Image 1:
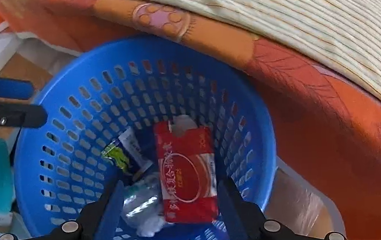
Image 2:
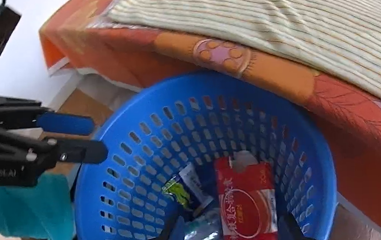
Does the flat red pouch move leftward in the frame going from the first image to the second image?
no
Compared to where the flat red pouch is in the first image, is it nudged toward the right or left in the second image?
right
